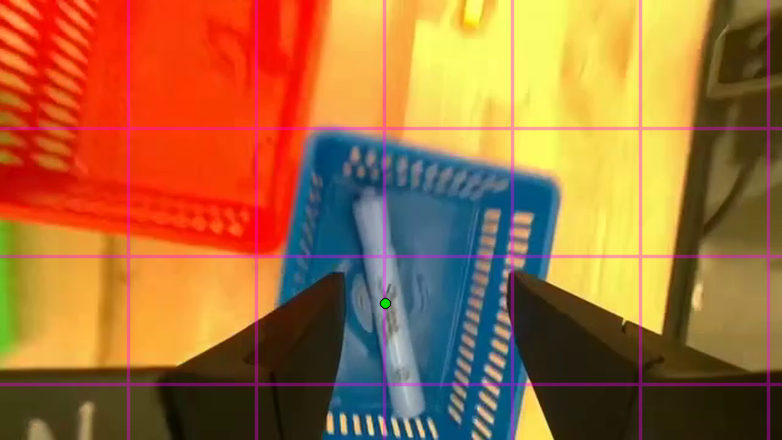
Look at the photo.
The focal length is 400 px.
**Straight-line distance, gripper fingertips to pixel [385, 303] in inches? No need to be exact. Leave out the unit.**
4

